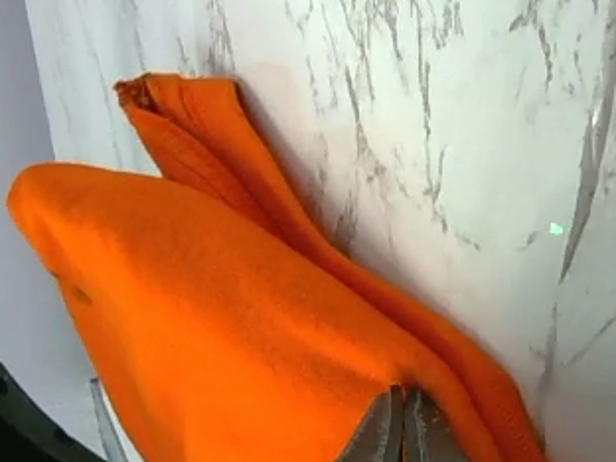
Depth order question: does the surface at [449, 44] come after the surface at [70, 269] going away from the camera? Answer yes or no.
No.
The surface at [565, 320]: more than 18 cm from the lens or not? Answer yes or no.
No.
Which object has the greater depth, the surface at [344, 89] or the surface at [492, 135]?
I think the surface at [344, 89].
